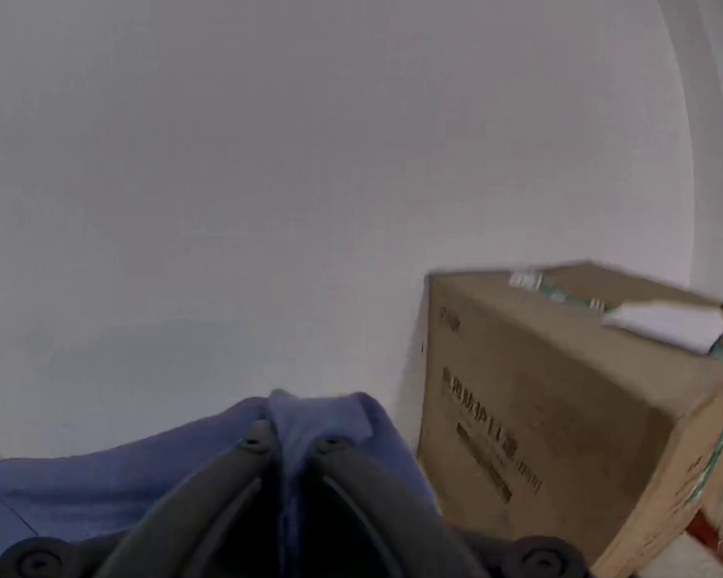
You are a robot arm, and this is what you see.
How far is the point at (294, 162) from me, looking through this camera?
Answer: Its depth is about 667 millimetres.
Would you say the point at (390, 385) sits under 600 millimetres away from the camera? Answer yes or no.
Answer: no
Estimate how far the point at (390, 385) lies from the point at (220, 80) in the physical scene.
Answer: My estimate is 789 millimetres.
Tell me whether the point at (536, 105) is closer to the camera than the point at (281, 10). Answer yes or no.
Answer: no
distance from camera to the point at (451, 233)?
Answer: Roughly 789 millimetres.
